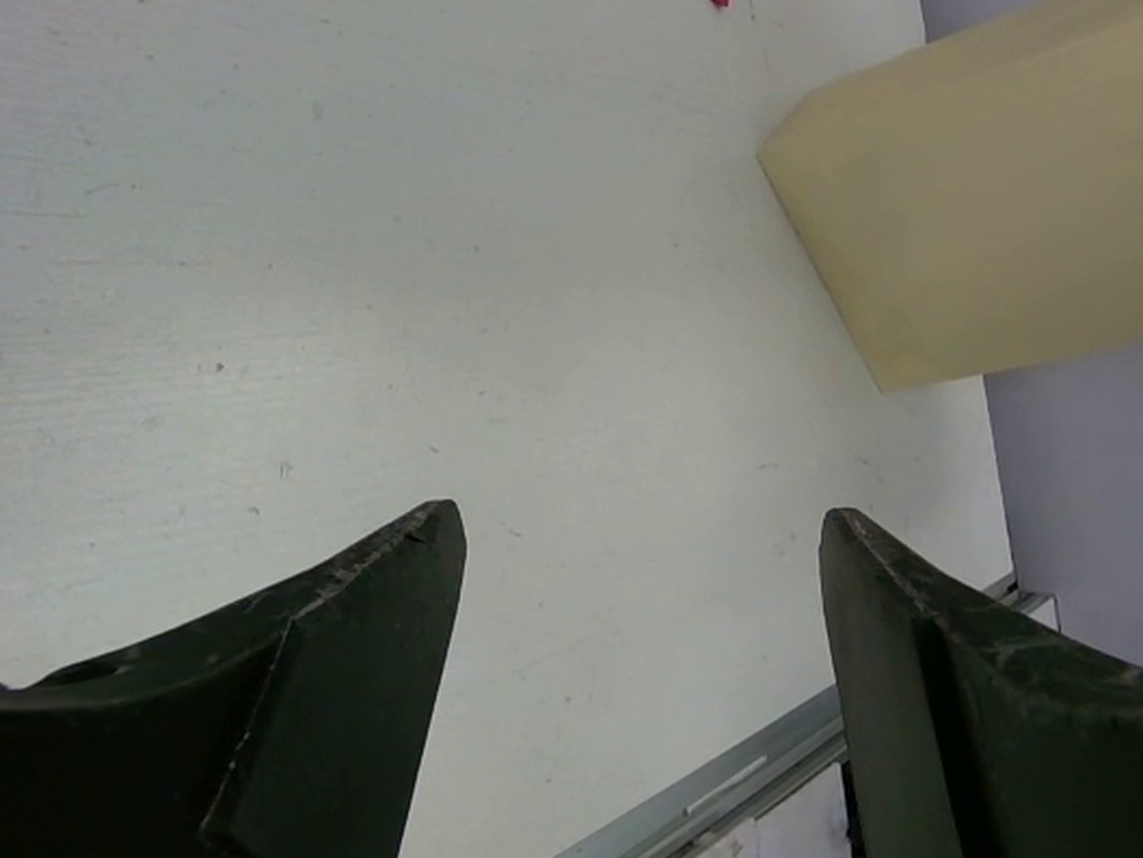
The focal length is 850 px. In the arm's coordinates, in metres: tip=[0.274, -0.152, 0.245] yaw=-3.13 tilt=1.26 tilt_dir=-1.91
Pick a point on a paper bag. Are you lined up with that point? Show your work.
Paper bag: pixel (1018, 193)
Spot straight below the gripper: (193, 572)
Offset right in the picture ~ 0.348 m
Offset up in the picture ~ 0.222 m
Picture right, in the arm's axes = (cos(yaw), sin(yaw)) = (cos(-3.13), sin(-3.13)) = (-1.000, -0.012)
Picture up, in the arm's axes = (-sin(yaw), cos(yaw)) = (0.012, -1.000)
Move = offset right * picture right + offset up * picture up = 0.348 * (-1.000, -0.012) + 0.222 * (0.012, -1.000) = (-0.345, -0.226) m
New position = tip + move = (0.274, -0.152) + (-0.345, -0.226) = (-0.071, -0.378) m
Length of the move = sqrt((-0.345)**2 + (-0.226)**2) = 0.412 m
Lined up (within 0.02 m)? 0.412 >= 0.02, so no
